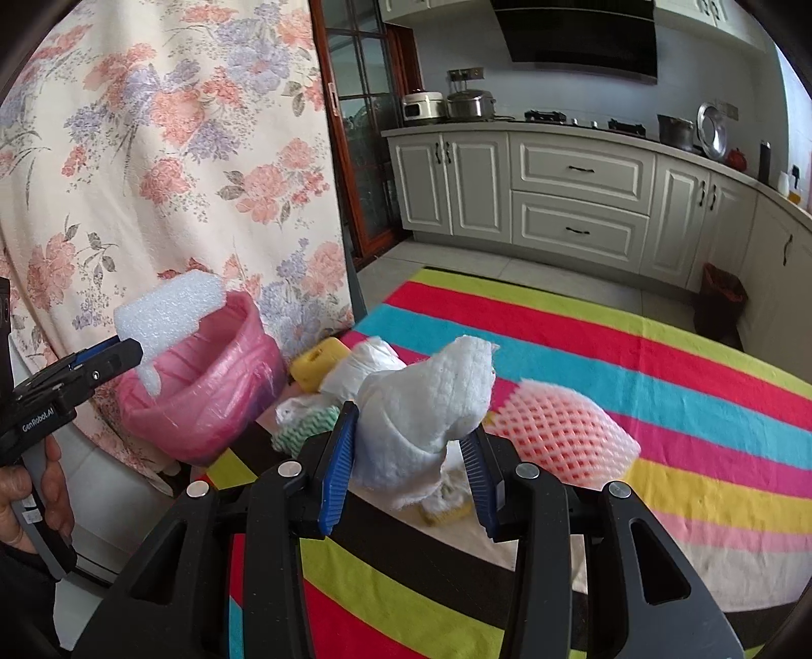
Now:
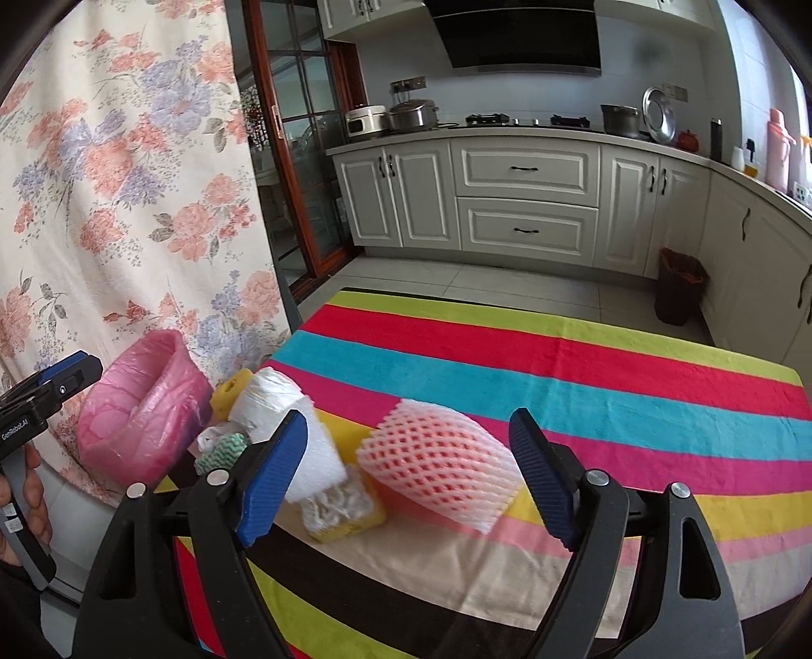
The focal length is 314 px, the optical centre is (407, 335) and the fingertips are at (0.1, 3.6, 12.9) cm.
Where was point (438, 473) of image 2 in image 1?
[573, 450]
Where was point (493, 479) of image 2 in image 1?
[616, 457]
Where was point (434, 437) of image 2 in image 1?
[566, 415]
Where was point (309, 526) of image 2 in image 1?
[429, 507]
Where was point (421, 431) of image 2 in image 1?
[553, 409]
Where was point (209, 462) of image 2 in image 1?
[295, 436]
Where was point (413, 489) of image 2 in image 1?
[548, 466]
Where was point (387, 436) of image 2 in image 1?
[518, 413]
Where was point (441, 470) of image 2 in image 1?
[575, 447]
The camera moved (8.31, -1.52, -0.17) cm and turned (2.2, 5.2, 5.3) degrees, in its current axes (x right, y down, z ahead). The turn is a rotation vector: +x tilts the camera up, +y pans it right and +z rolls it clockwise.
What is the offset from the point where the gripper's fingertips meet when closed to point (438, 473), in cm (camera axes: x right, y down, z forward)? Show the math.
In image 1: (573, 450)
Lens distortion: too large to triangulate
Estimated depth ≈ 19.2 cm
Right of the camera ≈ 2.0 cm
Down from the camera ≈ 9.1 cm
From the fingertips = (right, down, depth) − fingertips = (2.0, 9.1, 19.2) − (0.1, 3.6, 12.9) = (1.9, 5.5, 6.3) cm
Would the fingertips close on that exact spot? no
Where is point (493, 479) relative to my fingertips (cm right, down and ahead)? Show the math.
In image 1: (616, 457)
Lens distortion: too large to triangulate
Estimated depth ≈ 18.5 cm
Right of the camera ≈ 5.6 cm
Down from the camera ≈ 9.5 cm
From the fingertips = (right, down, depth) − fingertips = (5.6, 9.5, 18.5) − (0.1, 3.6, 12.9) = (5.5, 5.9, 5.6) cm
Would the fingertips close on that exact spot? no
